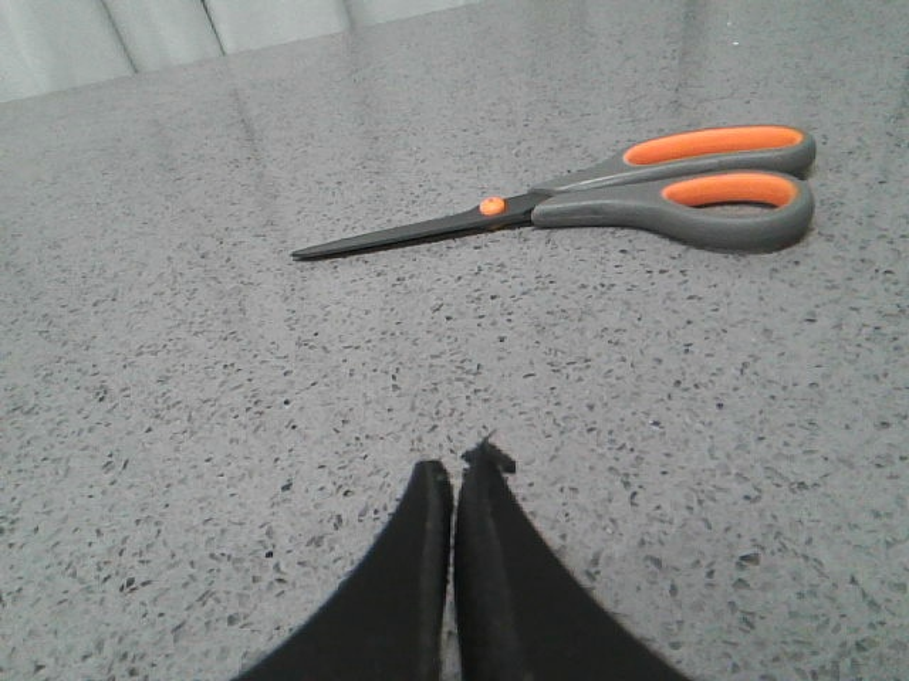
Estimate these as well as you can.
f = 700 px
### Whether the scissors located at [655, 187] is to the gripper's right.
Yes

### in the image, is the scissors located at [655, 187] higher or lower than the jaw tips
Higher

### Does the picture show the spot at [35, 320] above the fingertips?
Yes

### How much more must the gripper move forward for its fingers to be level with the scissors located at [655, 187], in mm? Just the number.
163

